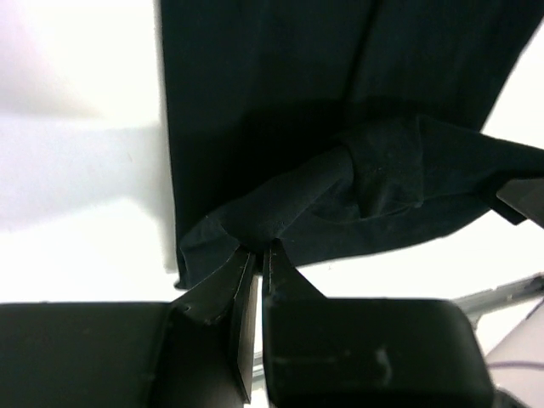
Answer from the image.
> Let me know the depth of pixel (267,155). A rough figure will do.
Estimated at 18 cm.
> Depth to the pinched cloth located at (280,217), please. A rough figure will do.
Around 15 cm.
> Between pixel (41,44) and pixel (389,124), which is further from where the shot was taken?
Pixel (389,124) sits farther back.
